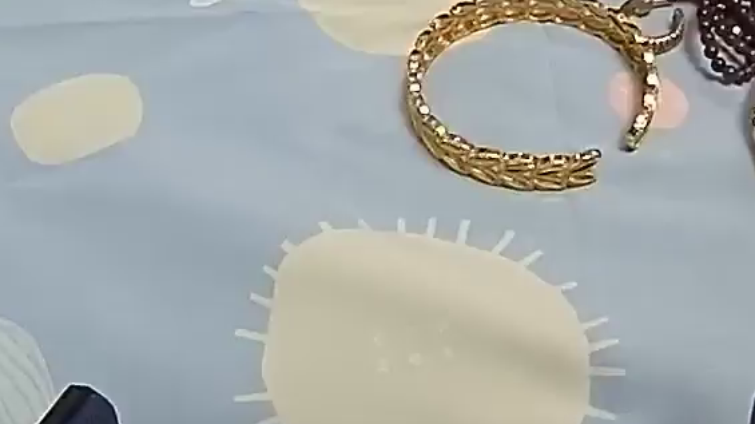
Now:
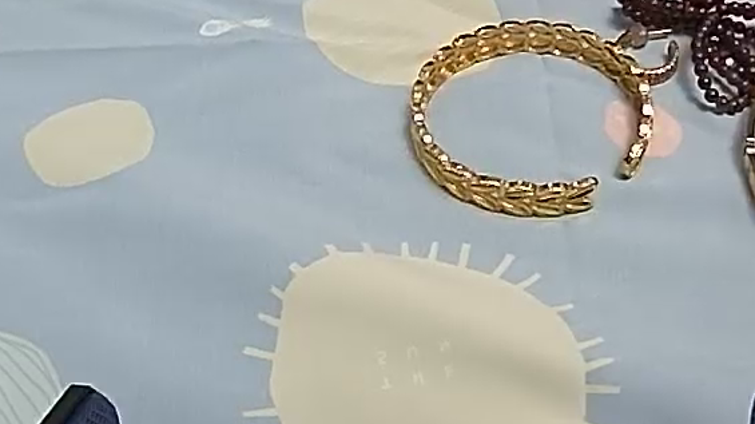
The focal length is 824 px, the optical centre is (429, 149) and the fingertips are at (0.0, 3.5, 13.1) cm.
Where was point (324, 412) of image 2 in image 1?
[318, 397]
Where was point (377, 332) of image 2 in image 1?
[373, 313]
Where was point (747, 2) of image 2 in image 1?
out of view
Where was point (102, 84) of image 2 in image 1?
[91, 59]
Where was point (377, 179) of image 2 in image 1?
[373, 153]
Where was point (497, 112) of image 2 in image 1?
[497, 83]
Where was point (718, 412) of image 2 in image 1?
[727, 395]
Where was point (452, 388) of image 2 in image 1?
[450, 371]
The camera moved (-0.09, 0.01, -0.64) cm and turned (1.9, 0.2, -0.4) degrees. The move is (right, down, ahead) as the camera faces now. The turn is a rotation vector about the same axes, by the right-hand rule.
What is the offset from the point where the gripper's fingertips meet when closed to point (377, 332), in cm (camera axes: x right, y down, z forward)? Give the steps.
Match in image 1: (373, 313)
Lens distortion: small
Corrected for the turn = (373, 313) rotated by (-1.9, -0.2, 0.4) degrees = (368, 341)
Shift in x = 368 - 377 = -9 px, too small to triangulate
Estimated depth ≈ 16.1 cm
Right of the camera = (x - centre x) × depth / focal length = (377 - 429) × 16.1 / 824 = -1.0 cm
Down from the camera = (y - centre y) × depth / focal length = (332 - 149) × 16.1 / 824 = 3.6 cm
Offset = (right, down, depth) - fingertips = (-1.0, 3.6, 16.1) - (0.0, 3.5, 13.1) = (-1.0, 0.1, 3.0) cm
Between the fingers? no
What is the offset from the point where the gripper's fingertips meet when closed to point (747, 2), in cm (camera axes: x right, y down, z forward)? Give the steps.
Match in image 1: out of view, so can't triangulate
Estimated depth ≈ 21.1 cm
Right of the camera ≈ 8.7 cm
Down from the camera ≈ -4.0 cm
Offset = (right, down, depth) - fingertips = (8.7, -4.0, 21.1) - (0.0, 3.5, 13.1) = (8.7, -7.5, 8.0) cm
Between the fingers? no
